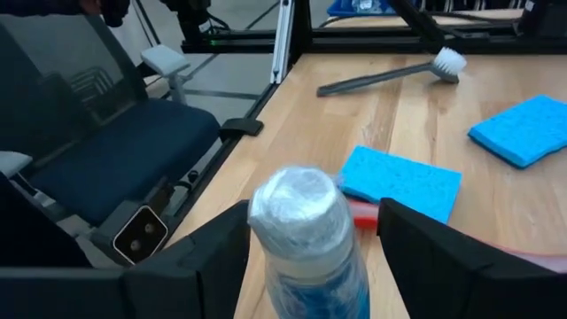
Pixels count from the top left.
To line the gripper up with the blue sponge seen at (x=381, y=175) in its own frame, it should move 82 millimetres right and 54 millimetres down.
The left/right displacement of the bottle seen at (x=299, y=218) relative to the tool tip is 6 millimetres left.
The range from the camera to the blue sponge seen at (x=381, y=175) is 273 millimetres.
